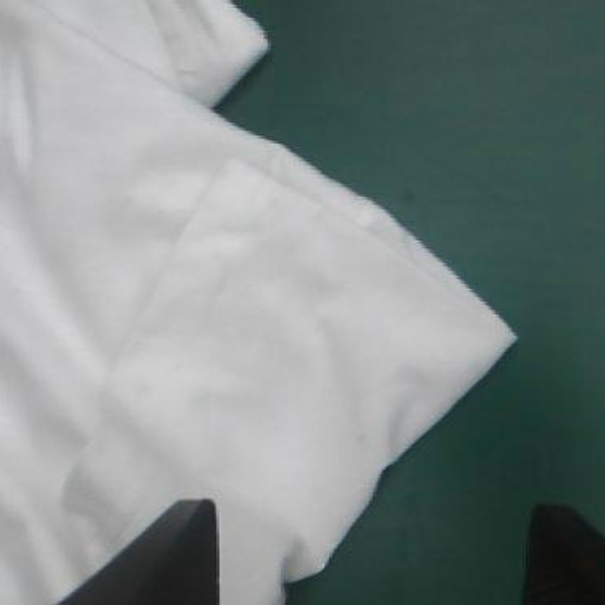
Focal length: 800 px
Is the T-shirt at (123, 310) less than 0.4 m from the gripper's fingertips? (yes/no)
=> yes
